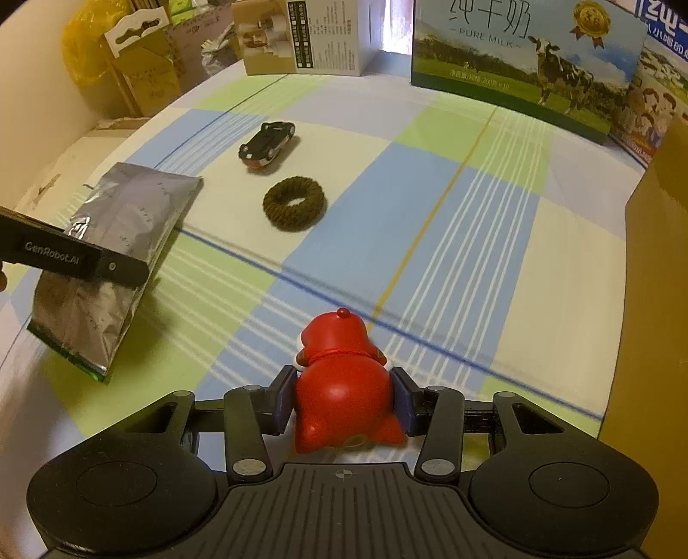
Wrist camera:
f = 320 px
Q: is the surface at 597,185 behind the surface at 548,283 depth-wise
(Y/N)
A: Y
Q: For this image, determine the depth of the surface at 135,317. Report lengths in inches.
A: 7.8 in
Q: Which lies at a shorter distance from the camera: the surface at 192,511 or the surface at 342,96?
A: the surface at 192,511
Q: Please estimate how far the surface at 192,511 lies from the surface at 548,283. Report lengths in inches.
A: 9.1 in
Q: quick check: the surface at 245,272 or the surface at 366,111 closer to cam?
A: the surface at 245,272
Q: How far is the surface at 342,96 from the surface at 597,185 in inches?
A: 12.0 in
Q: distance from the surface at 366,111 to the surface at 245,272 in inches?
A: 9.0 in
